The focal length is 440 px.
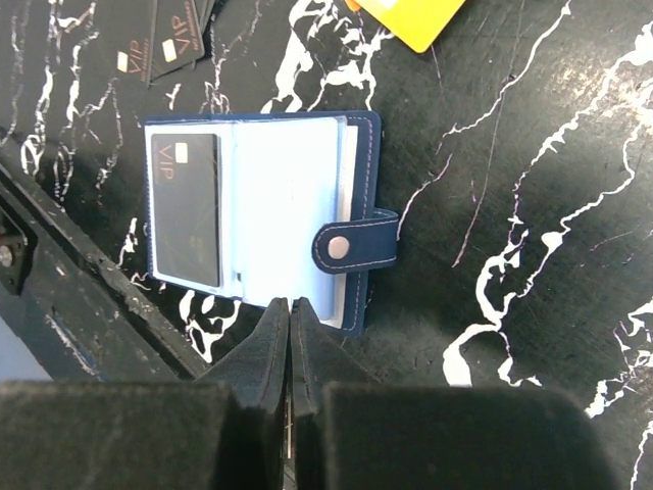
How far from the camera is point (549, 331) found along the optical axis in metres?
0.182

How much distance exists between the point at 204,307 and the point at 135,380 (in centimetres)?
10.7

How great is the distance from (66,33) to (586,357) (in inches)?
14.27

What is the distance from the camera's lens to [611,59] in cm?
15.9

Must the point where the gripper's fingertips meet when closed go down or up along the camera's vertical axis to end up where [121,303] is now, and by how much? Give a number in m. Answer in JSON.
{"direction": "down", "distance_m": 0.024}

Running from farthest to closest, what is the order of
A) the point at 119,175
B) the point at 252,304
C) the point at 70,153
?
1. the point at 70,153
2. the point at 119,175
3. the point at 252,304

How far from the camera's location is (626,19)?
156 mm

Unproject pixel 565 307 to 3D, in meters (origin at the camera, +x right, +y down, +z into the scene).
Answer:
(0.093, 0.024, 0.178)

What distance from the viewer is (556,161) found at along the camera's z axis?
17.2 cm

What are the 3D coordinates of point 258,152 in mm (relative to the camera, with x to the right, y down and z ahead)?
(-35, -46, 221)

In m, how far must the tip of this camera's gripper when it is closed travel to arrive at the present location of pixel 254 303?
0.094

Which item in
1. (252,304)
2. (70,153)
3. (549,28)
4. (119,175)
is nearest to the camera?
(549,28)

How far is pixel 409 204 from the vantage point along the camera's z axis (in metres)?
0.201

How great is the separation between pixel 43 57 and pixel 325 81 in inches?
9.62

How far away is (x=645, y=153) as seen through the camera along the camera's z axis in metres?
0.159

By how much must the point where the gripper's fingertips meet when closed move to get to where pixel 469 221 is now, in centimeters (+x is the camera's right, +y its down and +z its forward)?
(7.2, -3.1, 4.1)

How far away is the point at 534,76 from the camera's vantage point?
17.1 cm

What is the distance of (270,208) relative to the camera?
22.3 cm

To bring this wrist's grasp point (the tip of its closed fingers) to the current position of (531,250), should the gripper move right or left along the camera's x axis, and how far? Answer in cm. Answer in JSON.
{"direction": "right", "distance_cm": 9.3}

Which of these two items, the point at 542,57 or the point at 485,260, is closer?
the point at 542,57

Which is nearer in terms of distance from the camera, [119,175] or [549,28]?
[549,28]

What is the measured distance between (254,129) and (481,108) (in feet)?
0.347

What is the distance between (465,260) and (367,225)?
4.6 cm

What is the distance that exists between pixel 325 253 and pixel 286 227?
0.050 meters

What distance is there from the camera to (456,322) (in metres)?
0.199

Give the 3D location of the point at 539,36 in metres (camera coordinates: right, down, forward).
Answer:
(0.078, -0.077, 0.168)

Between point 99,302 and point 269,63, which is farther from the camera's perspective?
point 99,302
